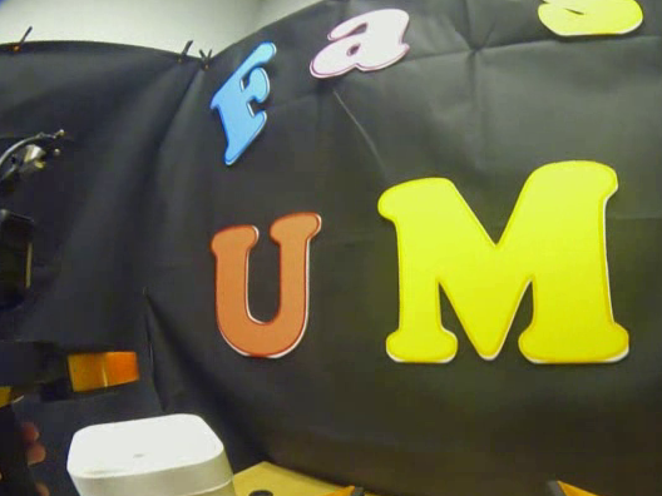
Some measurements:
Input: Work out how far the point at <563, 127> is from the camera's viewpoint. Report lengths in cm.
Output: 46.9cm
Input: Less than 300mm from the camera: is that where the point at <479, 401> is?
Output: No
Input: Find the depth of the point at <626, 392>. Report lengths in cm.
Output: 36.4cm
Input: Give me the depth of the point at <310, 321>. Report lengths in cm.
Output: 65.8cm
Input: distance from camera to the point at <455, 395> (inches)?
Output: 19.7in
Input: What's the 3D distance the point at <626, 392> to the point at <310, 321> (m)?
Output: 0.495m
